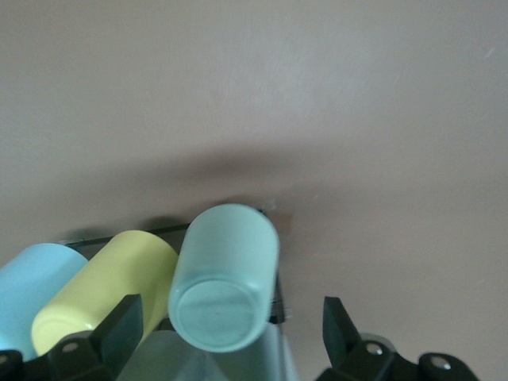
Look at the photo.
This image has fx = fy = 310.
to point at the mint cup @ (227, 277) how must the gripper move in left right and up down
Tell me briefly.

Correction is 5 millimeters to the left and 13 millimeters up.

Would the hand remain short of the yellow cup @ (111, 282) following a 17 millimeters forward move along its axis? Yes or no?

yes

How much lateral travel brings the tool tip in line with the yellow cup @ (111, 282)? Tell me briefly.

Looks like 83 millimeters to the left.

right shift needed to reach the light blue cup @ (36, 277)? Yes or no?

no

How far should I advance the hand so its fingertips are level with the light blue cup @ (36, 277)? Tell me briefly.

That'd be 56 millimeters.

